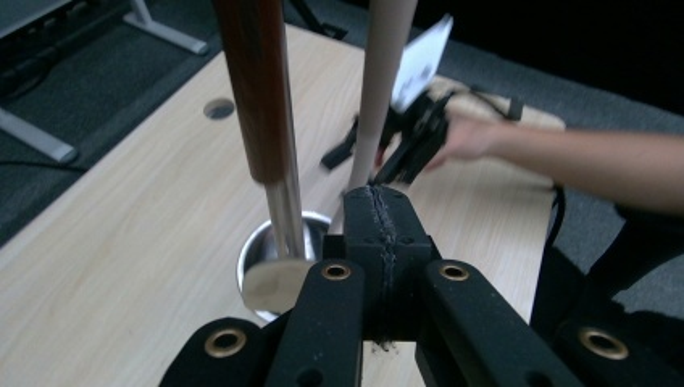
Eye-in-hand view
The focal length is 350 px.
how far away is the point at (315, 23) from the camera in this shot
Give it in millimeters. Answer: 1645 millimeters.
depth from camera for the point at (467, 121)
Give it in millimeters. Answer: Estimated at 408 millimeters.
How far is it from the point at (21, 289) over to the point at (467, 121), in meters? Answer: Roughly 0.549 meters in a straight line.
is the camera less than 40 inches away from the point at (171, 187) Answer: yes
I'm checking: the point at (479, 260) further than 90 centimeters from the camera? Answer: no
